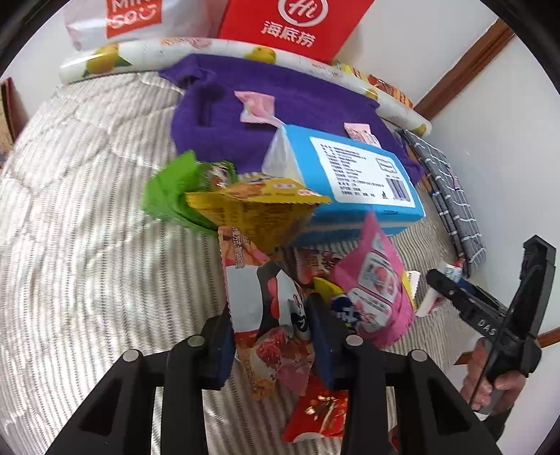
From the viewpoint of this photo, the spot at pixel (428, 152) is 41.8cm away.
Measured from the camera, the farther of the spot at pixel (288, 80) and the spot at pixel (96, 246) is the spot at pixel (288, 80).
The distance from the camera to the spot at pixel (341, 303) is 11.6cm.
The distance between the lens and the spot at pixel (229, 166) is 17.3cm.
